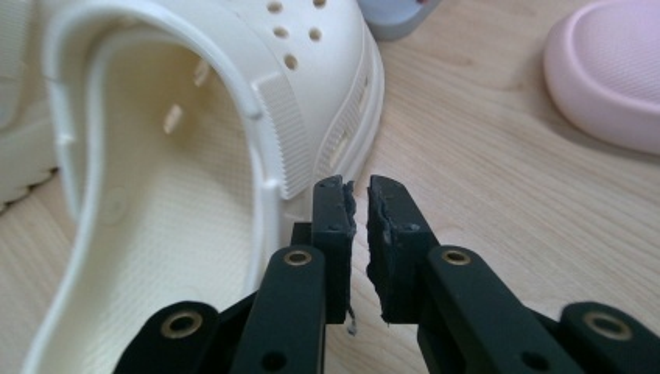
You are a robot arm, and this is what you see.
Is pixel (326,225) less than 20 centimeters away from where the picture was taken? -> Yes
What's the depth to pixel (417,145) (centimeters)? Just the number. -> 18.9
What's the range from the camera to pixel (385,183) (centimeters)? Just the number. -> 9.9
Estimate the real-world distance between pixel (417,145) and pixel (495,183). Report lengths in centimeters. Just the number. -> 4.5
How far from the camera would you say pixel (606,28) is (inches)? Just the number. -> 6.7
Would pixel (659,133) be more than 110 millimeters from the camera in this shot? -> Yes
